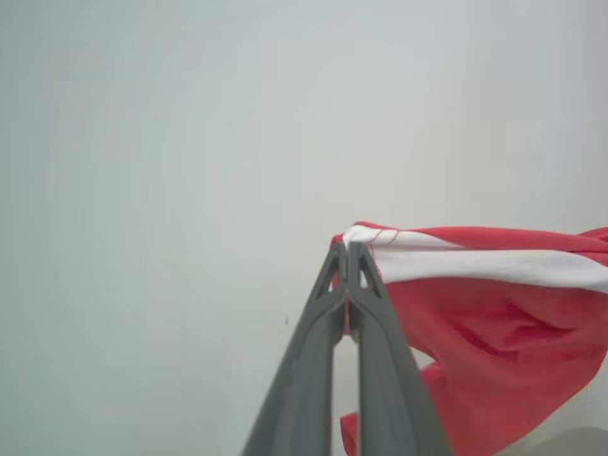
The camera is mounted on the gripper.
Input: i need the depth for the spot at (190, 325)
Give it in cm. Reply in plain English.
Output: The spot at (190, 325) is at a depth of 37.3 cm.
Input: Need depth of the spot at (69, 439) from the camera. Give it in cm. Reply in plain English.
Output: Judging by eye, the spot at (69, 439) is 37.2 cm from the camera.
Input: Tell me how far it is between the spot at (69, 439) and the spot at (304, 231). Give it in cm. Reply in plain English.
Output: The Euclidean distance from the spot at (69, 439) to the spot at (304, 231) measures 35.4 cm.
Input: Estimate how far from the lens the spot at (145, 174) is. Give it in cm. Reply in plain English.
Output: The photo places the spot at (145, 174) at a depth of 33.5 cm.
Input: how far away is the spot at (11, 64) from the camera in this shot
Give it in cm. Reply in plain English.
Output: Judging by eye, the spot at (11, 64) is 32.8 cm from the camera.
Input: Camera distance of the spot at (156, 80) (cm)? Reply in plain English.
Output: Measured from the camera, the spot at (156, 80) is 31.9 cm away.
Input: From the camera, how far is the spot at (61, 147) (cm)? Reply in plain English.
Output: Seen from the camera, the spot at (61, 147) lies at a depth of 31.5 cm.
